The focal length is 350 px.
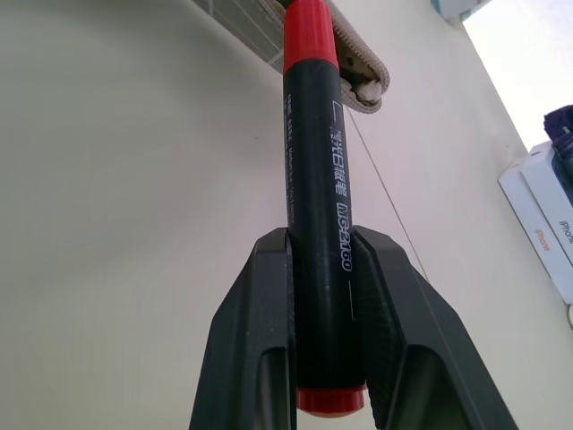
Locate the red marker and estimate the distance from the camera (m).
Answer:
(320, 216), 0.088 m

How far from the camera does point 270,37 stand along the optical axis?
0.167m

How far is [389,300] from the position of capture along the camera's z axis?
63 mm

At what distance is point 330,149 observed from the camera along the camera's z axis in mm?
95

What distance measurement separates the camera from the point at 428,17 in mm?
532

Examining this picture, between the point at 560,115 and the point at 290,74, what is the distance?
0.444 metres

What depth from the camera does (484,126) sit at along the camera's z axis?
50.0 cm

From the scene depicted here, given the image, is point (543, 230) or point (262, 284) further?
point (543, 230)

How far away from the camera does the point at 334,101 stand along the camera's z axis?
10.1cm

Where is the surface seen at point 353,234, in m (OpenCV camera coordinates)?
(0.017, 0.005, 0.089)

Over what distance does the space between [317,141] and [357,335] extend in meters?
0.049

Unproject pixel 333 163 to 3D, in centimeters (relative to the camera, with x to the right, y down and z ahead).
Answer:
(1.3, -1.4, 9.3)

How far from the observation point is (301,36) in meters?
0.108

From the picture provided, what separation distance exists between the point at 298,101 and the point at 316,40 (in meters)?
0.023

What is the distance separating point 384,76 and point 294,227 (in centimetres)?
11.3

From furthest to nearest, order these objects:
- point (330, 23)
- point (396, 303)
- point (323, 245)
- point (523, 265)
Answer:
1. point (523, 265)
2. point (330, 23)
3. point (323, 245)
4. point (396, 303)

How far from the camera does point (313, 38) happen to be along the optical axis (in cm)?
10.7

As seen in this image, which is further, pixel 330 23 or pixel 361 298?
pixel 330 23
